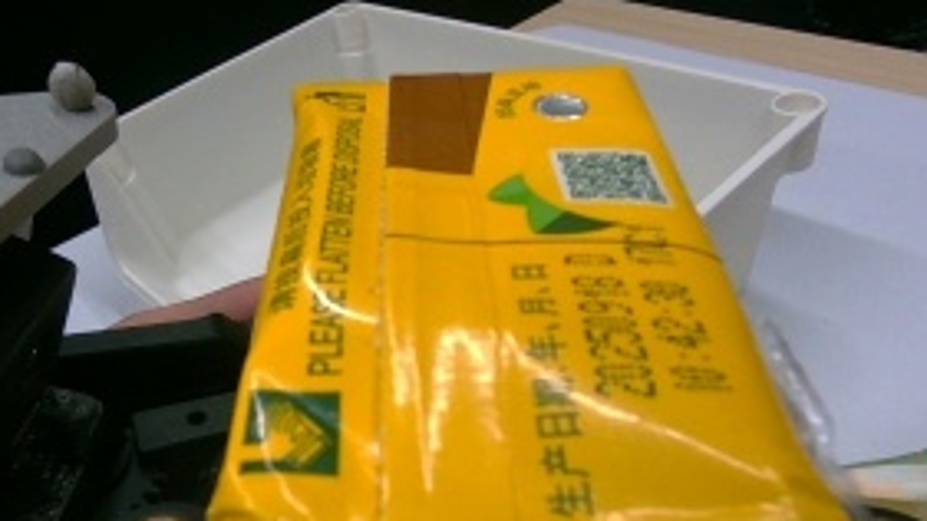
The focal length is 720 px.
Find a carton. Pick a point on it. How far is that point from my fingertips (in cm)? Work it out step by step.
Where the fingertips would meet: pixel (474, 403), depth ≈ 11.2 cm
Carton: pixel (512, 377), depth ≈ 6.3 cm
Forward = object depth − fingertip depth = 6.3 − 11.2 = -4.9 cm
Right of the fingertips ≈ 0.0 cm
Down from the fingertips ≈ -0.5 cm
Straight-line distance = √(forward² + right² + down²) = √((-4.9)² + 0.0² + (-0.5)²) = 4.9 cm
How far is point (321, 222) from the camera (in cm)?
7.7
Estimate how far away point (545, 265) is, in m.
0.07
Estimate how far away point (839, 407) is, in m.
0.26
